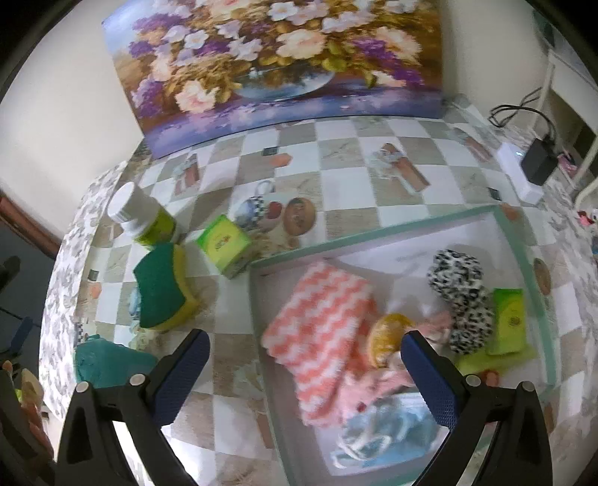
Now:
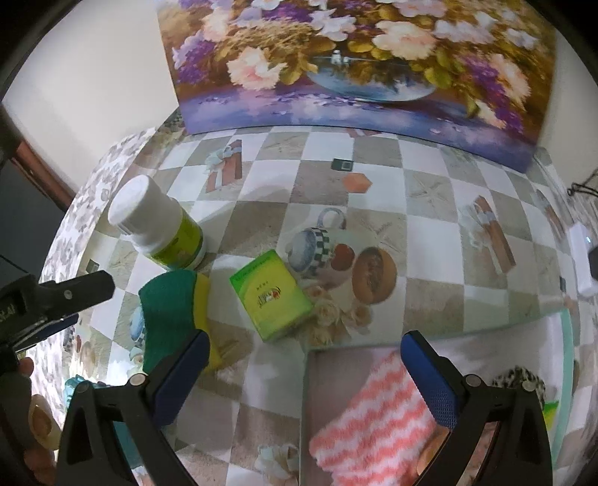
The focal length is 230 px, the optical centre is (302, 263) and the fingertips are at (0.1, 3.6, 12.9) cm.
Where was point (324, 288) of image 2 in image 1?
[263, 233]
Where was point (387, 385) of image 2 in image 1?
[314, 280]
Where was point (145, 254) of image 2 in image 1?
[135, 237]
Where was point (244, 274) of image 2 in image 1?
[206, 233]
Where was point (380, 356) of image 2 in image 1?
[307, 263]
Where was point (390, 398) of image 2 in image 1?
[319, 290]
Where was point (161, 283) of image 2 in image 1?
[148, 259]
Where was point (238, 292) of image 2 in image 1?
[202, 247]
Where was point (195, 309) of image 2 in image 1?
[175, 270]
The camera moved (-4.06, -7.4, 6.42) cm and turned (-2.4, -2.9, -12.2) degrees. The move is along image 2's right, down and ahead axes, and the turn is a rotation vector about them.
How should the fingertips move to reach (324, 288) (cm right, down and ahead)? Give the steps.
Same point in image 1: (263, 233)
Lens distortion: small
Without the rotation = (263, 233) rotated by (2.4, 2.9, 12.2) degrees = (283, 217)
Parallax in y = 217 - 288 = -71 px
Pixels from centre = 217 - 263 = -46 px
Depth = (focal length * move down - pixels from centre * move ahead) / parallax = (230 * (-7.4) - (-46) * 6.42) / (-71) = (-1702 - (-295.32)) / (-71) = -1406.68 / (-71) = 19.8 cm
Right of the camera = (x - centre x) * depth / focal length = (324 - 302) * 19.8 / 230 = 1.9 cm
Down from the camera = (y - centre y) * depth / focal length = (288 - 263) * 19.8 / 230 = 2.2 cm
From the fingertips = (right, down, depth) - fingertips = (1.9, 2.2, 19.8) - (0.1, 3.6, 12.9) = (1.8, -1.4, 6.9) cm
Between the fingers? no
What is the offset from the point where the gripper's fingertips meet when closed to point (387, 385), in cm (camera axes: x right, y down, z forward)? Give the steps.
Same point in image 1: (314, 280)
Lens distortion: too large to triangulate
Depth by eye ≈ 13.5 cm
Right of the camera ≈ 5.8 cm
Down from the camera ≈ 8.4 cm
From the fingertips = (right, down, depth) - fingertips = (5.8, 8.4, 13.5) - (0.1, 3.6, 12.9) = (5.7, 4.8, 0.6) cm
Between the fingers? no
